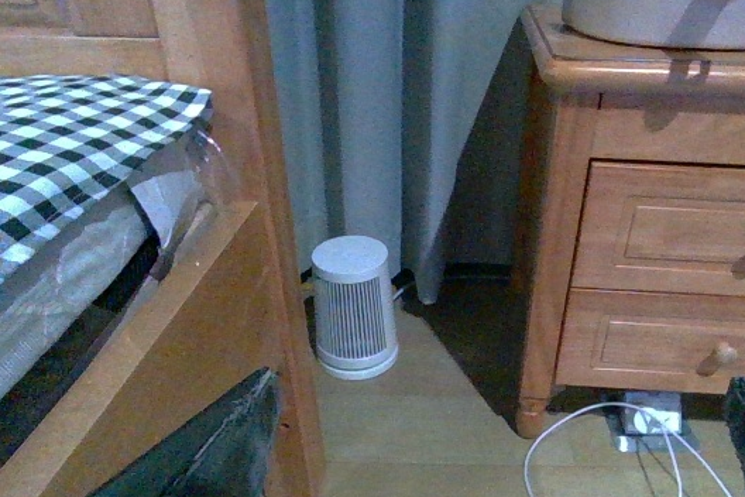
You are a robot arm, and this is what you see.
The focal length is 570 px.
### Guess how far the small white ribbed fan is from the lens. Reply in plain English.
Seen from the camera, the small white ribbed fan lies at a depth of 31.2 inches.

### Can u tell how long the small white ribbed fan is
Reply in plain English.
The true length of the small white ribbed fan, not its pixel size, is 8.6 inches.

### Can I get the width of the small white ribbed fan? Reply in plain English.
From the image, the width of the small white ribbed fan is estimated at 4.4 inches.

